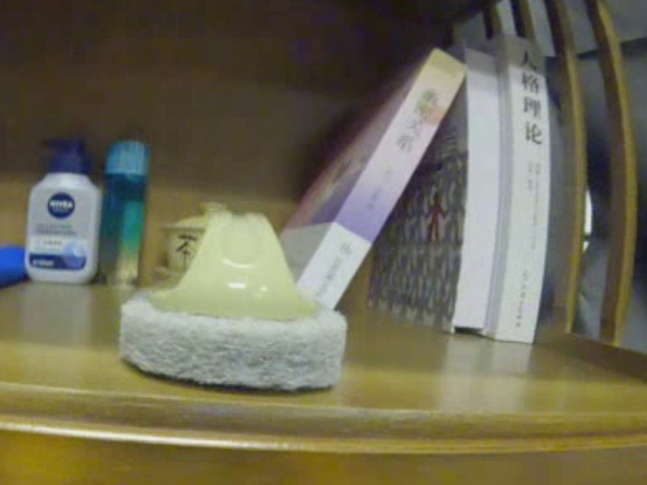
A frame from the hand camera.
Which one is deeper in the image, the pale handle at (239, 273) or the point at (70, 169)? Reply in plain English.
For the point at (70, 169) versus the pale handle at (239, 273), the deeper object is the point at (70, 169).
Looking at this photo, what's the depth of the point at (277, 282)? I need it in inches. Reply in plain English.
From the viewpoint of this photo, the point at (277, 282) is 6.1 inches away.
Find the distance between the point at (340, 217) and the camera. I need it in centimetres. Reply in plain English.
In camera coordinates, the point at (340, 217) has a depth of 33.5 centimetres.
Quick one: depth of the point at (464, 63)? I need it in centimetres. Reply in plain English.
In camera coordinates, the point at (464, 63) has a depth of 37.6 centimetres.
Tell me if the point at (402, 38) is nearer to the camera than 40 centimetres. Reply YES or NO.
NO
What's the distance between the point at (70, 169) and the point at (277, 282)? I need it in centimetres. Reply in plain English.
As the crow flies, the point at (70, 169) to the point at (277, 282) is 32.7 centimetres.
